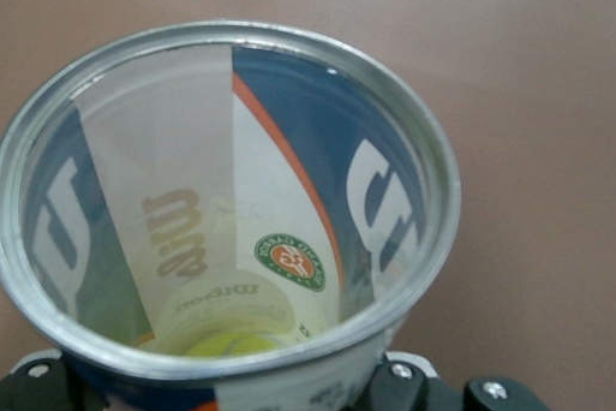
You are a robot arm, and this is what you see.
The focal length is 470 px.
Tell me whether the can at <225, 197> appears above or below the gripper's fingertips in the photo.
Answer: above
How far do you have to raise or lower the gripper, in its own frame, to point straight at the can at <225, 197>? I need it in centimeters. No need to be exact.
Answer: up: 5
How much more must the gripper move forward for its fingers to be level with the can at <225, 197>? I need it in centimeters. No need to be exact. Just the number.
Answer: 1
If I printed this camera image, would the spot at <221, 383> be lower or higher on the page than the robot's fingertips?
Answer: lower
